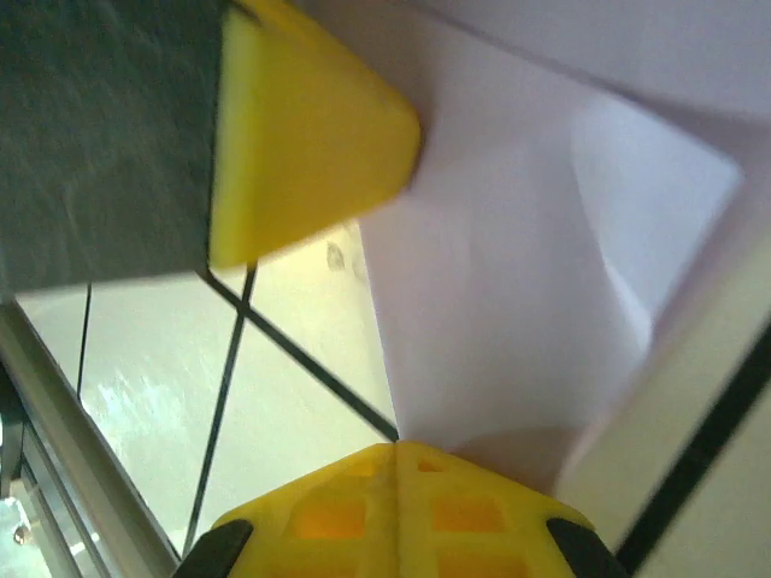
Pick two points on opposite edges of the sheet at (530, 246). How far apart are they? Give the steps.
Real span ≈ 6.3 cm
Endpoints: (364, 246), (748, 246)
Span in pixels = 748 - 364 = 384 px
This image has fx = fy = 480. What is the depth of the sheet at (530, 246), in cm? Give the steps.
Depth = focal length · real span / span in pixels = 480 · 6.3 / 384 = 7.9 cm
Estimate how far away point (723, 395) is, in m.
0.061
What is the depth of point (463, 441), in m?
0.087
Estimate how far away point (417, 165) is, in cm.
8.9
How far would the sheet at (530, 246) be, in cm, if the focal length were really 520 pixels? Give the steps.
Depth = focal length · real span / span in pixels = 520 · 6.3 / 384 = 8.5 cm
